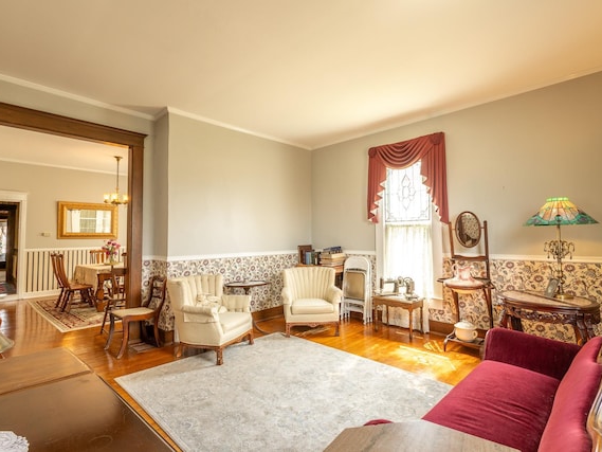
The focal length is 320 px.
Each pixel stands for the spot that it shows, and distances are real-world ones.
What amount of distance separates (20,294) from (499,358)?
851 cm

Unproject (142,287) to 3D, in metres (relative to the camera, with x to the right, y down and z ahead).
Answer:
(-2.07, 0.80, 4.20)

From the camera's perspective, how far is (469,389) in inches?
69.5

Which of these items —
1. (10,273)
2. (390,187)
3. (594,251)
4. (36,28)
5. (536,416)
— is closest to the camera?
(536,416)

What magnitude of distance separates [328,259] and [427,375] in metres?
2.41

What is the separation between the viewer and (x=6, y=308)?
5.88m

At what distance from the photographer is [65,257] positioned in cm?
725

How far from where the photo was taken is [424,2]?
2.27 meters

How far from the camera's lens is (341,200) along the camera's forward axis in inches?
216

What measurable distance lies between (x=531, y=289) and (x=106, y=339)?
5194 millimetres

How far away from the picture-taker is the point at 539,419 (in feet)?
4.86

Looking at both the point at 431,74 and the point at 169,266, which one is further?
the point at 169,266

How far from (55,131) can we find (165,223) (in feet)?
5.00

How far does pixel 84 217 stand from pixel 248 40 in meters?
6.89

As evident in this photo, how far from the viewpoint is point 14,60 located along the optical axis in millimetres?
3035

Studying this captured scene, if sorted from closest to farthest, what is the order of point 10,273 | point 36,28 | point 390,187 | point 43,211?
point 36,28
point 390,187
point 43,211
point 10,273

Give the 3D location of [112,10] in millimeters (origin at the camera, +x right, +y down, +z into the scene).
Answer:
(-1381, -1585, 2362)

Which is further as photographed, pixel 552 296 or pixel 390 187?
pixel 390 187

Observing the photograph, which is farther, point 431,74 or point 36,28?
point 431,74

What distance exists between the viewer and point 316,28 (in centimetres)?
256

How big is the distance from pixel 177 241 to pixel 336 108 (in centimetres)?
272

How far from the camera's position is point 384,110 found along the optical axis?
13.9 feet

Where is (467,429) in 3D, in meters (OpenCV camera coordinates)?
(0.74, 0.91, 1.41)
